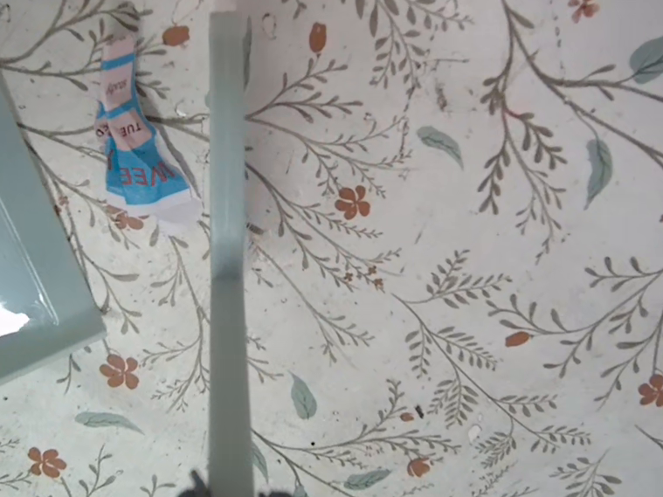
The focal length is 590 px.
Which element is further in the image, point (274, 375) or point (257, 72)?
point (274, 375)

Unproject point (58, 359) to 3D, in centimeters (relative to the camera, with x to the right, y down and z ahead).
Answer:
(-12.0, 4.5, 24.4)

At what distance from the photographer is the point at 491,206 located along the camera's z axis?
0.813ft

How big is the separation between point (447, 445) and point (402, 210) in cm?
12.5

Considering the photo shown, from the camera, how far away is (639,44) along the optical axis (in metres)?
0.227

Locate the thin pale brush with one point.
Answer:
(228, 228)

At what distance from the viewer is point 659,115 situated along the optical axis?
24.3 centimetres

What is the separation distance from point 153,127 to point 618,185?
0.604 ft

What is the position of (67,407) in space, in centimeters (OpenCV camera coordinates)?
(-12.0, 6.7, 25.7)

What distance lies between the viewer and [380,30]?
0.674 ft

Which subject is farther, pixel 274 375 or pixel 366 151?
pixel 274 375

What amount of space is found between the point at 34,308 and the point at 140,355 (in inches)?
1.92

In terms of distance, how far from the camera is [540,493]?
33.5 cm

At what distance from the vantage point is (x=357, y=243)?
0.244m

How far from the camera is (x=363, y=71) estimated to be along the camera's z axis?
211 millimetres

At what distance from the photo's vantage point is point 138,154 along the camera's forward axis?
196 millimetres

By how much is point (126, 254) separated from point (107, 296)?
0.021m

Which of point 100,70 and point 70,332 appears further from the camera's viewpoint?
point 70,332
